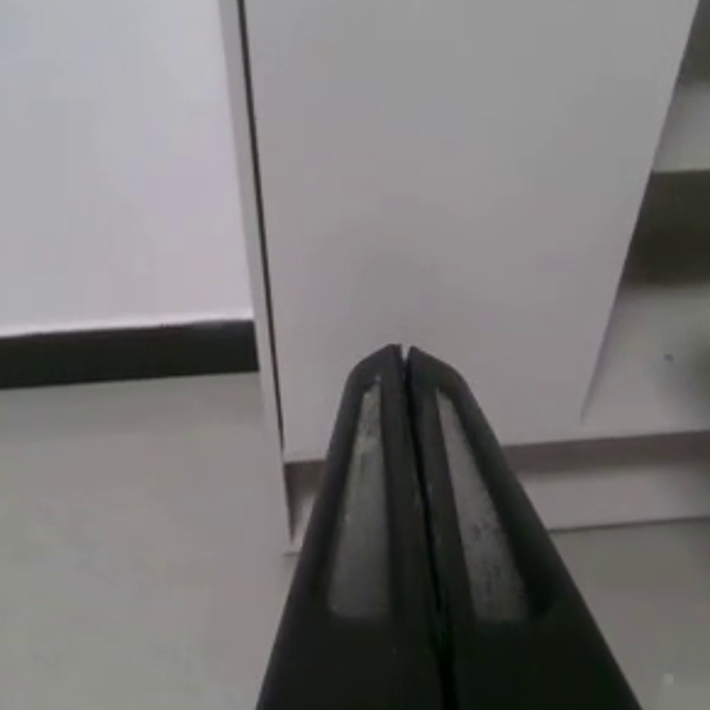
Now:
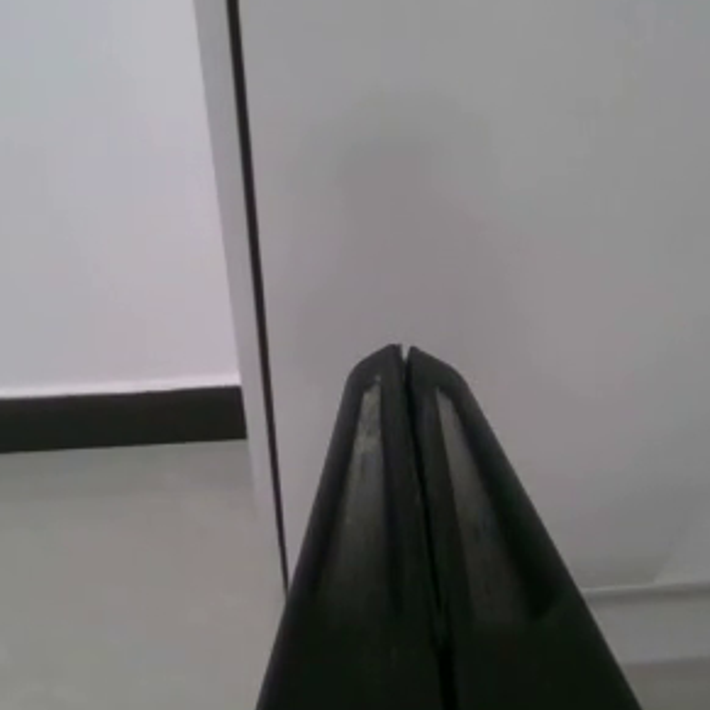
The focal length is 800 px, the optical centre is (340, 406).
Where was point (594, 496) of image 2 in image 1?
[513, 331]
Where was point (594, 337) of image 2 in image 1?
[492, 183]
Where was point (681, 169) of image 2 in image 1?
[532, 49]
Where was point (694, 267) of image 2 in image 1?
[553, 124]
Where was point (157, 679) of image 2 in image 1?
[179, 547]
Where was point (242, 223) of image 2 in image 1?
[250, 89]
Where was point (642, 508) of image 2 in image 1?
[552, 344]
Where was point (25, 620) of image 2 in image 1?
[68, 509]
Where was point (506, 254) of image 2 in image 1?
[424, 115]
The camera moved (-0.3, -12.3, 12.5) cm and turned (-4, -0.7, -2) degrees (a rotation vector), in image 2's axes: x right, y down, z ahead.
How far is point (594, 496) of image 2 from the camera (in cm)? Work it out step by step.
Match in image 1: (513, 331)
Lens distortion: small
Without the rotation = (513, 331) rotated by (4, 0.7, 2) degrees = (528, 280)
Disparity in y = 280 - 496 = -216 px
Pixels from centre = 280 - 406 = -126 px
Depth = (focal length · move down - pixels from centre · move ahead) / disparity = (800 · (-12.3) - (-126) · 12.5) / (-216) = (-9840 - (-1575)) / (-216) = -8265 / (-216) = 38.3 cm
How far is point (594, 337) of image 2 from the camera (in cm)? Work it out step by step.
Match in image 1: (492, 183)
Lens distortion: small
Without the rotation = (492, 183) rotated by (4, 0.7, 2) degrees = (515, 127)
Disparity in y = 127 - 337 = -210 px
Pixels from centre = 127 - 406 = -279 px
Depth = (focal length · move down - pixels from centre · move ahead) / disparity = (800 · (-12.3) - (-279) · 12.5) / (-210) = (-9840 - (-3487.5)) / (-210) = -6352.5 / (-210) = 30.2 cm
